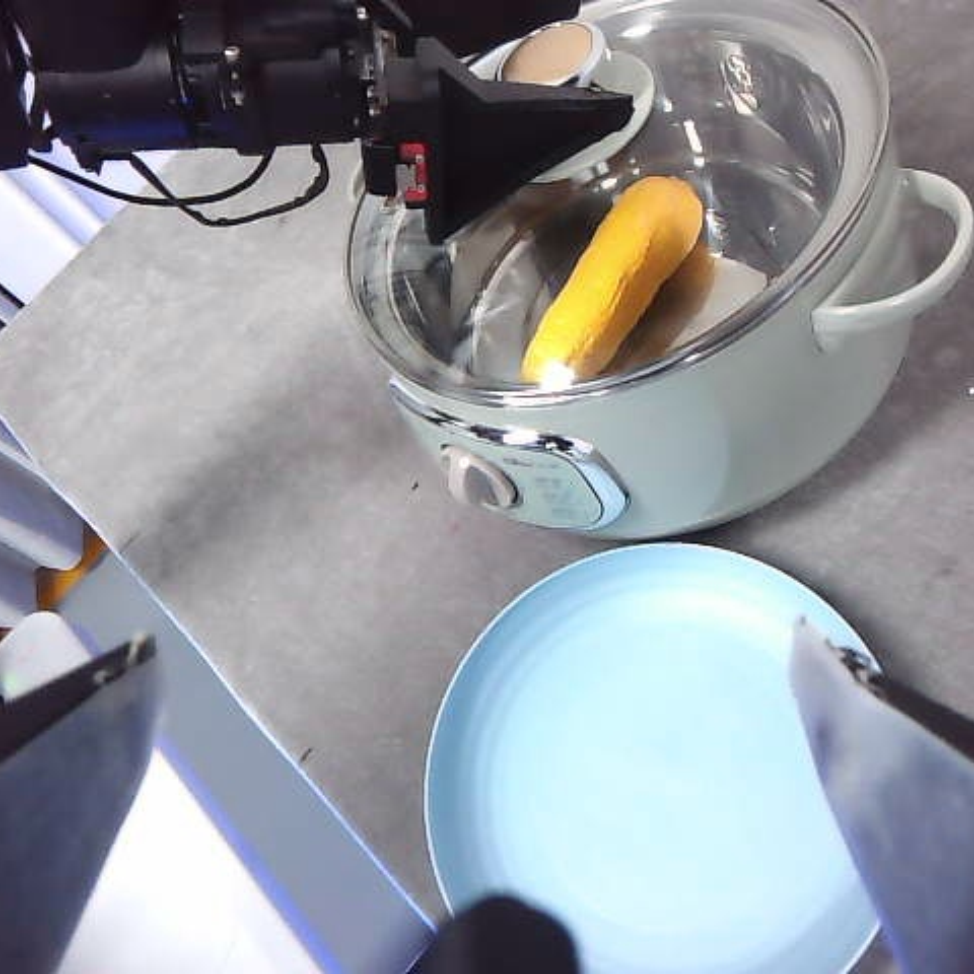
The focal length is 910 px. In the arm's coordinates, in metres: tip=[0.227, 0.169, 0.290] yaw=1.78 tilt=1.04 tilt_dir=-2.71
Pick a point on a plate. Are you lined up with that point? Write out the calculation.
Plate: at (621, 780)
Where the gripper would land, going straight down: (743, 961)
Offset right in the image ≈ -0.039 m
Offset up in the image ≈ 0.072 m
Image right, in the arm's axes = (cos(yaw), sin(yaw)) = (cos(1.78), sin(1.78)) = (-0.208, 0.978)
Image up, in the arm's axes = (-sin(yaw), cos(yaw)) = (-0.978, -0.208)
Move = offset right × image right + offset up × image up = -0.039 × (-0.208, 0.978) + 0.072 × (-0.978, -0.208) = (-0.062, -0.053) m
Target = tip + move = (0.227, 0.169) + (-0.062, -0.053) = (0.165, 0.116) m
Distance to move = √((-0.062)² + (-0.053)²) = 0.082 m
Lined up (within 0.02 m)? 0.082 ≥ 0.02, so no
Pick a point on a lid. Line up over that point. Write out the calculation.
Lid: at (770, 102)
Where the gripper would land, going straight down: (743, 961)
Offset right in the image ≈ 0.080 m
Offset up in the image ≈ 0.325 m
Image right, in the arm's axes = (cos(yaw), sin(yaw)) = (cos(1.78), sin(1.78)) = (-0.208, 0.978)
Image up, in the arm's axes = (-sin(yaw), cos(yaw)) = (-0.978, -0.208)
Move = offset right × image right + offset up × image up = 0.080 × (-0.208, 0.978) + 0.325 × (-0.978, -0.208) = (-0.334, 0.011) m
Target = tip + move = (0.227, 0.169) + (-0.334, 0.011) = (-0.107, 0.180) m
Distance to move = √((-0.334)² + 0.011²) = 0.334 m
Already lined up (within 0.02 m)? 0.334 ≥ 0.02, so no
